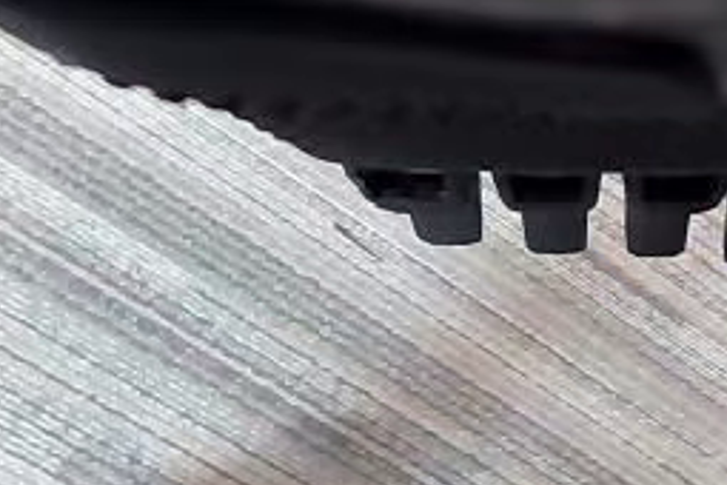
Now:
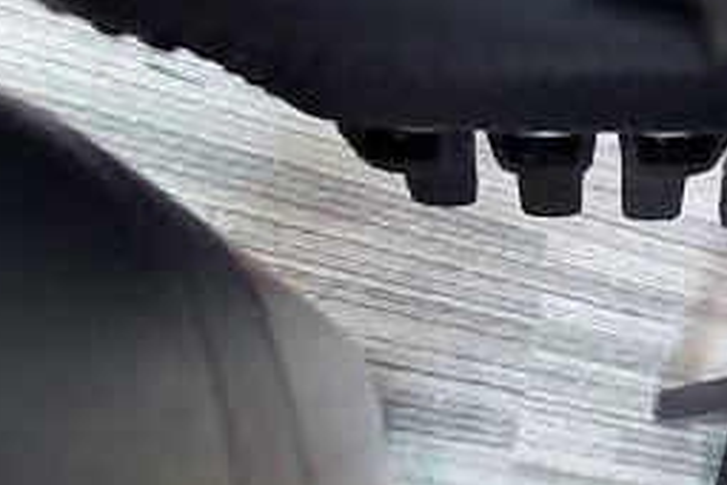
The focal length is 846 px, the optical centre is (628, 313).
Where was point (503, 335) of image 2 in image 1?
out of view
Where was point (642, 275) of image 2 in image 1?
out of view
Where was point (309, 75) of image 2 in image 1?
on the gripper
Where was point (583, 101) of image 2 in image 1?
on the gripper
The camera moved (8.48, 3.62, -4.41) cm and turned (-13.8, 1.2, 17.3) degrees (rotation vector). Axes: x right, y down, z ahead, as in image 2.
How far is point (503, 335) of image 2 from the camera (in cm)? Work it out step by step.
Same point in image 1: out of view, so can't triangulate
Estimated depth ≈ 55.2 cm
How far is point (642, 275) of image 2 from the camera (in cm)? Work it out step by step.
Same point in image 1: out of view, so can't triangulate
Estimated depth ≈ 59.3 cm
